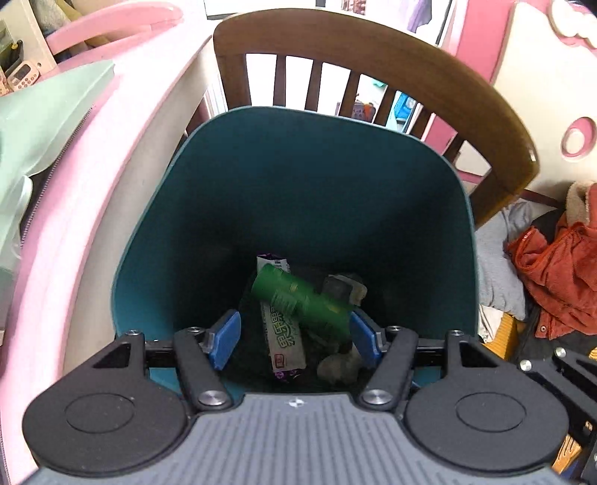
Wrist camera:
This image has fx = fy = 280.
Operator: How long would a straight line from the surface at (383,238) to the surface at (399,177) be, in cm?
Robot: Around 8.6 centimetres
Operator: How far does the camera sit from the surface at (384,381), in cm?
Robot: Around 6.7 centimetres
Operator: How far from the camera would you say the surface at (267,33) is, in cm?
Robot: Around 28.8 centimetres
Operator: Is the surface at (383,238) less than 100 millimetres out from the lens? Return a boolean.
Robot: False
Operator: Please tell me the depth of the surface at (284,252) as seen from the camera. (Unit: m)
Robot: Around 0.393 metres
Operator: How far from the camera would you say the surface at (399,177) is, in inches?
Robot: Around 9.5 inches
